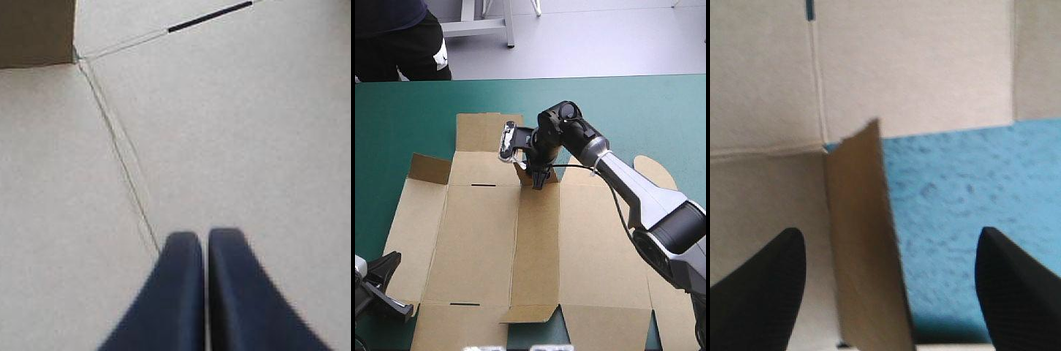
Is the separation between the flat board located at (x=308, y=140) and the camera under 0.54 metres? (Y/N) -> Y
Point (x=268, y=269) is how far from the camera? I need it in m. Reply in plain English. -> It's 0.318 metres away.
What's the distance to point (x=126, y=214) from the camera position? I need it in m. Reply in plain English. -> Depth: 0.341 metres.
